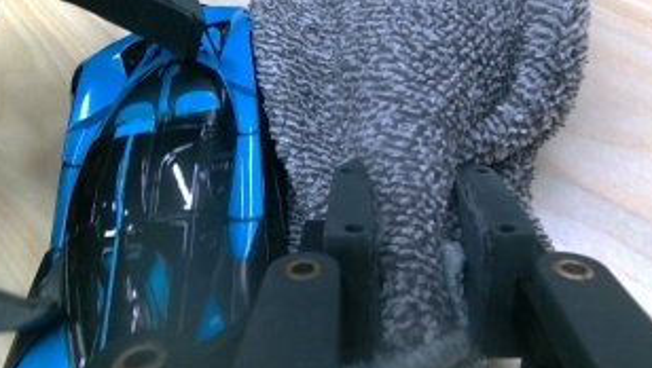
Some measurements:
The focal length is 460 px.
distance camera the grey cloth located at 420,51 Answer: approx. 8.6 centimeters
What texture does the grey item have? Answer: It has a fluffy, tufted texture with mottled light and dark streaks.
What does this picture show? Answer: A robot gripper is positioned around a grey cloth, which lies beside a blue and black toy car on a pale wooden surface.
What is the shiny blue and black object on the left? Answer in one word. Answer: Car
